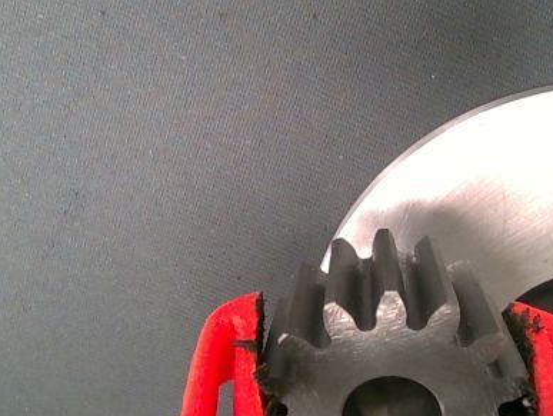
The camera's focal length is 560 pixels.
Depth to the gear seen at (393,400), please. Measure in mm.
approximately 87 millimetres

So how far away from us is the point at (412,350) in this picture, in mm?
approximately 77 millimetres

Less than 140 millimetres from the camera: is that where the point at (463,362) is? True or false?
true

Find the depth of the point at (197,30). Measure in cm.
approximately 12.9 centimetres

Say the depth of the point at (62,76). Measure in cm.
approximately 13.7 centimetres

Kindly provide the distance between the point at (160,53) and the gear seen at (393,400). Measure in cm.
approximately 9.2 centimetres

